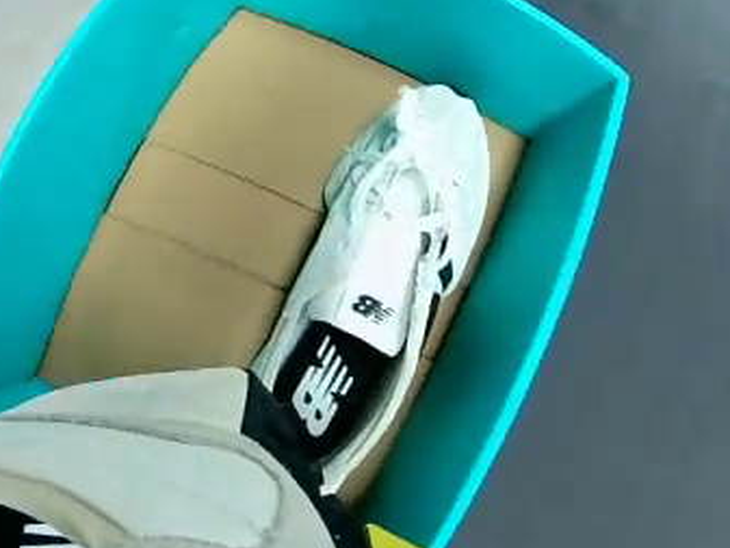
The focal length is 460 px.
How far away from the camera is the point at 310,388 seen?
11.00 inches

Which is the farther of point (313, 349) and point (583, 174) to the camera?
point (313, 349)

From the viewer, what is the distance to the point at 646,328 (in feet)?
1.253

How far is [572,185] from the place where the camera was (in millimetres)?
249

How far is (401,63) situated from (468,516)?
381 millimetres

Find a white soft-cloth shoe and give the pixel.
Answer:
(139,540)

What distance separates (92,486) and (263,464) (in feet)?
0.113

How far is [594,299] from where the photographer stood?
0.374 meters

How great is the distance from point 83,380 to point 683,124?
653 mm

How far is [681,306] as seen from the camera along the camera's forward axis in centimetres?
39.2

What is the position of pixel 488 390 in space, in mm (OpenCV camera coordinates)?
(67, 60, 232)

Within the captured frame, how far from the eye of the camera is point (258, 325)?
12.77 inches

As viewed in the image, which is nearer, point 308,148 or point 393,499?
point 393,499

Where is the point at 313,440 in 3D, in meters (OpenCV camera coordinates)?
(-0.032, 0.105, 0.274)

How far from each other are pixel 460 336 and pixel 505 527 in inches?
7.35

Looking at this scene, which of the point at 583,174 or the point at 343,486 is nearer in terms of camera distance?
the point at 583,174

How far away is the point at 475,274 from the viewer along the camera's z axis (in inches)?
13.84

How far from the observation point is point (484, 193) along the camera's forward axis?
0.314m
